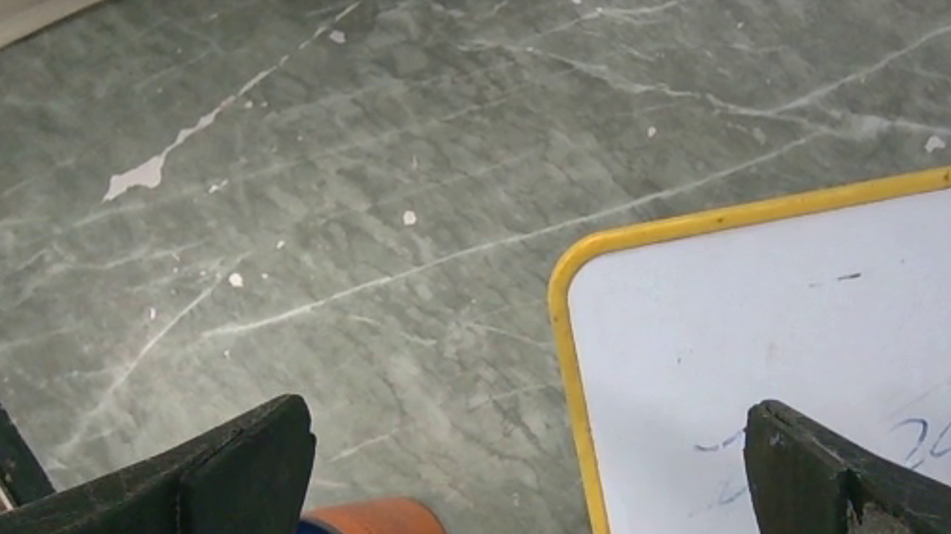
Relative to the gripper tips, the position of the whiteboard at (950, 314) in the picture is higher.
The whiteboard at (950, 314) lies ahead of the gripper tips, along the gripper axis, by 0.074 meters.
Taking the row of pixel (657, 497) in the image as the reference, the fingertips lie above it.
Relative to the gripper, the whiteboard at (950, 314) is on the right.
